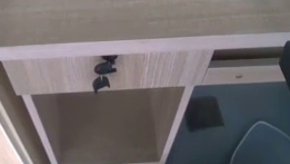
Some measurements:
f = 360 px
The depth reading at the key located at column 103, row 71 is 18 in.
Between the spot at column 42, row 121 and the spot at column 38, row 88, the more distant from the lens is the spot at column 42, row 121.
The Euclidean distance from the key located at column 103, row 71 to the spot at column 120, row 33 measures 2 in.
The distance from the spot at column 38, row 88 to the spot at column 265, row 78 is 13 in.
